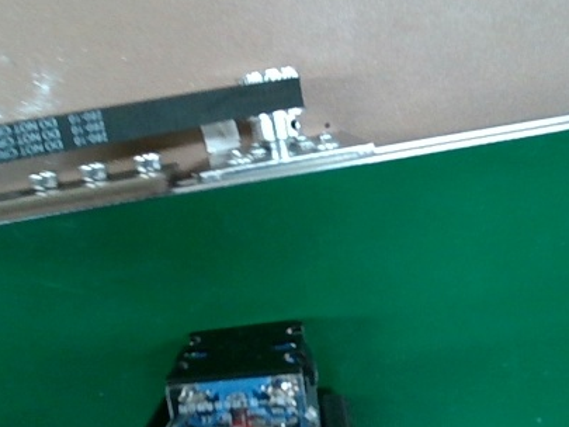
deeper object, the surface at x=371, y=159 vs the surface at x=221, y=34 ... surface at x=221, y=34
foreground pick, the surface at x=204, y=378 vs the surface at x=162, y=353 ... surface at x=204, y=378
the surface at x=364, y=42 camera depth (centimetres) ... 20.3
the surface at x=184, y=330 depth from viewpoint (centimetres) ... 15.3
